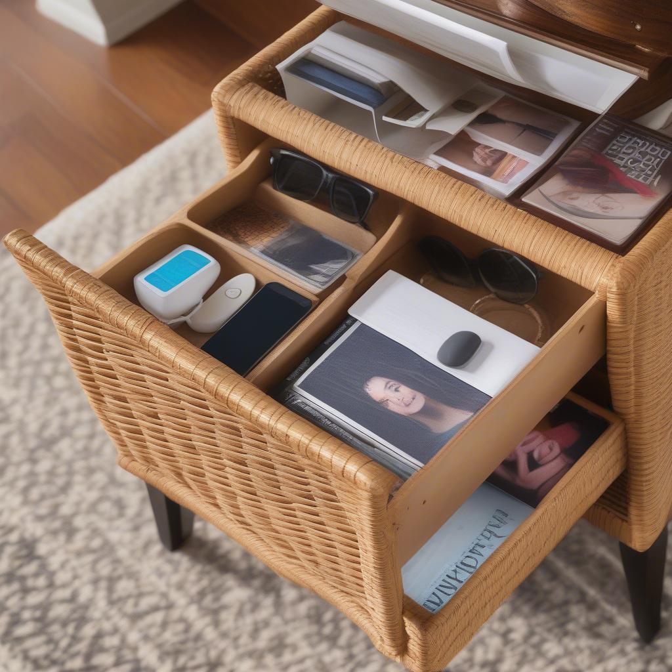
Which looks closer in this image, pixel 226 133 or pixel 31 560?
pixel 226 133

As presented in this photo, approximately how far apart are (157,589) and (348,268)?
0.66m

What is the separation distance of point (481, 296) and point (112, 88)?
145 centimetres

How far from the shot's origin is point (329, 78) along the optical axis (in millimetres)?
1048

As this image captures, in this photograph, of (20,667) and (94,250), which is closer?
(20,667)

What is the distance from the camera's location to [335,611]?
1336mm

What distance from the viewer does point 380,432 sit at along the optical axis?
87cm

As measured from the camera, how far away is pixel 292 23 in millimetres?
2248

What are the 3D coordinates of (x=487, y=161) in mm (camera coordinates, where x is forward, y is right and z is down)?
(1003, 167, -192)

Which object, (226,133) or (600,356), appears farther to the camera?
(226,133)

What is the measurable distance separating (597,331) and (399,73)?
0.37 meters

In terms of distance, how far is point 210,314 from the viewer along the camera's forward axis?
3.28ft

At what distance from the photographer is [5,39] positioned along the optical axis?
7.64 ft

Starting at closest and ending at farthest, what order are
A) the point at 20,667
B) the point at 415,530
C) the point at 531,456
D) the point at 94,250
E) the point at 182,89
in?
1. the point at 415,530
2. the point at 531,456
3. the point at 20,667
4. the point at 94,250
5. the point at 182,89

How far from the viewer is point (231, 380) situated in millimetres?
785

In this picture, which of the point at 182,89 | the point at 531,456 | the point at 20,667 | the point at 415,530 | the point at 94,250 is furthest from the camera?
the point at 182,89

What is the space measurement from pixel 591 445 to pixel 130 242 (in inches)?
43.6

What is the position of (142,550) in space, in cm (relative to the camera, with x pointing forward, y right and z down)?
(143, -30, 34)

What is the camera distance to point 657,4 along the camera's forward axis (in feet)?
2.72

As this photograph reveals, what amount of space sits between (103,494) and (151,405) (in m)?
0.60

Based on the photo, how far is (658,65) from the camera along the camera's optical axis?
3.12 feet

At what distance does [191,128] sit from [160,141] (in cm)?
8

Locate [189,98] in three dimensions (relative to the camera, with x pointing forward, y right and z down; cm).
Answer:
(213, -34, -55)
